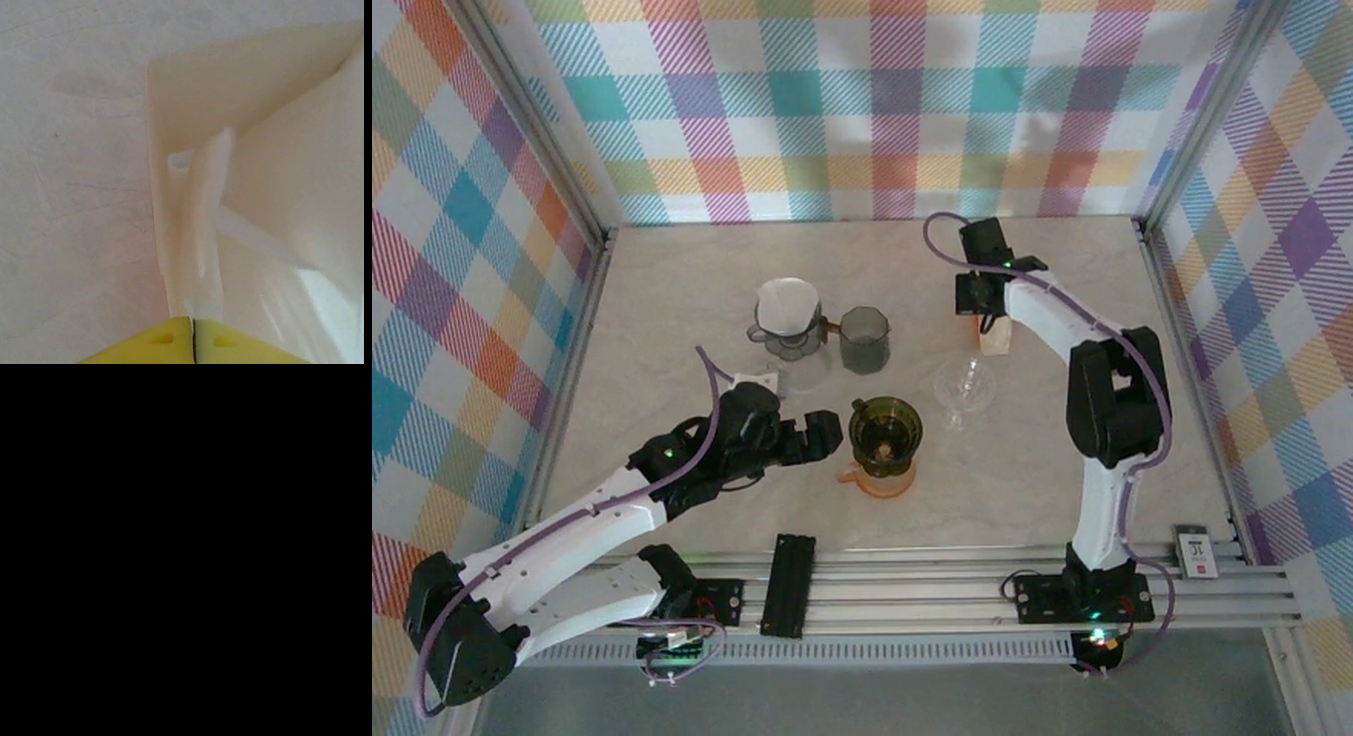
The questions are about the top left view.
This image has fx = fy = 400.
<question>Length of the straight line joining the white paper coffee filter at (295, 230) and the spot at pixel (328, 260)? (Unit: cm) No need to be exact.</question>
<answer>2 centimeters</answer>
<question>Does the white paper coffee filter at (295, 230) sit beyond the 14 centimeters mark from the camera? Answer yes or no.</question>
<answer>Yes</answer>
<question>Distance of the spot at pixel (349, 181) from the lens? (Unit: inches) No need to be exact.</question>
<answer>7 inches</answer>
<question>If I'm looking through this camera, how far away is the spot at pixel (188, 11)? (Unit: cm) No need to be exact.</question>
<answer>20 centimeters</answer>
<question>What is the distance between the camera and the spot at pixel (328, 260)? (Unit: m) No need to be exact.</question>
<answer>0.18 meters</answer>
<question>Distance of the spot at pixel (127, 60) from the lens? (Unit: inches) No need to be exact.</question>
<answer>8 inches</answer>
